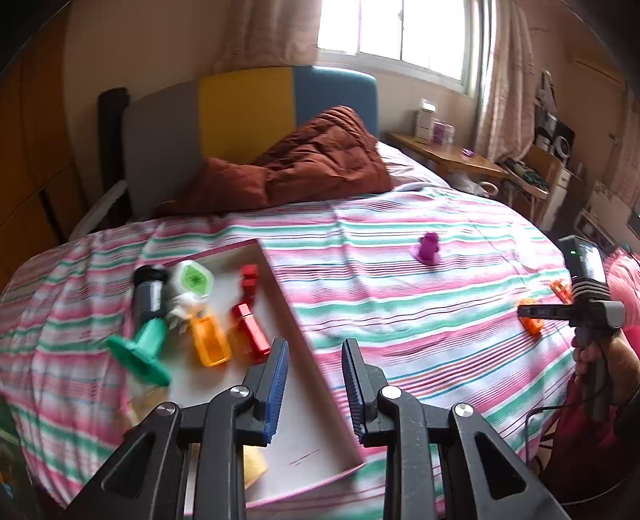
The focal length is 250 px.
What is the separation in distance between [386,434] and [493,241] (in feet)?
1.76

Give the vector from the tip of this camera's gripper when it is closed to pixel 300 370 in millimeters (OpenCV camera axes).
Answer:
(-13, 52, 94)

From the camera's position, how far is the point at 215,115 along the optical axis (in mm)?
745

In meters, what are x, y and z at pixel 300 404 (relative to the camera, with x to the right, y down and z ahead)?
(-0.013, 0.111, 0.200)

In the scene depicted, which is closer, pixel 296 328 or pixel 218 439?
pixel 218 439

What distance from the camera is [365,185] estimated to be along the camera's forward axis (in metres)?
0.51

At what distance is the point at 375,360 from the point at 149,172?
3.525ft

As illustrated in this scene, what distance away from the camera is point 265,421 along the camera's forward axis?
0.07 metres

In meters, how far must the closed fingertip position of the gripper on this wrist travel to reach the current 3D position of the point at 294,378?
0.11

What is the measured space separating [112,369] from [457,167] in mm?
1216

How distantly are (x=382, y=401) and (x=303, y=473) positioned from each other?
143mm

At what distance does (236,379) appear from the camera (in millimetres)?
215

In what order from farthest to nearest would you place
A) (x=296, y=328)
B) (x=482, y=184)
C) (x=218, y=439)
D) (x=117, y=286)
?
(x=482, y=184) → (x=117, y=286) → (x=296, y=328) → (x=218, y=439)

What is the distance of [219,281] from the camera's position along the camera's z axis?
311 mm

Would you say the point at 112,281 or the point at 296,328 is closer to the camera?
the point at 296,328

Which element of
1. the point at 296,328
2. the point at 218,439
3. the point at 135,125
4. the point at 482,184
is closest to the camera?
the point at 218,439

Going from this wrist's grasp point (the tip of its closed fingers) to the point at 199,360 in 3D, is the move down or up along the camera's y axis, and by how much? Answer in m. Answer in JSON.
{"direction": "down", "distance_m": 0.049}

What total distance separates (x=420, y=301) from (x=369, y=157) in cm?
40.6

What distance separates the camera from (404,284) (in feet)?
1.09

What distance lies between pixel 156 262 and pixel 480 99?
1981 millimetres

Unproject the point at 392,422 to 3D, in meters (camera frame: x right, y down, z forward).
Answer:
(0.025, 0.046, 0.067)

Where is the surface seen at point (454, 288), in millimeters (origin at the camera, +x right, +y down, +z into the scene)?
(209, 14, 328)

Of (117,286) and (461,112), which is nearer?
(117,286)

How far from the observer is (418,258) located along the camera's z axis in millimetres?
376

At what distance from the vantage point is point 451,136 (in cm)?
117.6

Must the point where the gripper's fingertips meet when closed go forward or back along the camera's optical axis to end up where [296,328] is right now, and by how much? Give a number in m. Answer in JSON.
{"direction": "forward", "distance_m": 0.111}

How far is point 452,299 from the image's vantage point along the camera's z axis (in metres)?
0.31
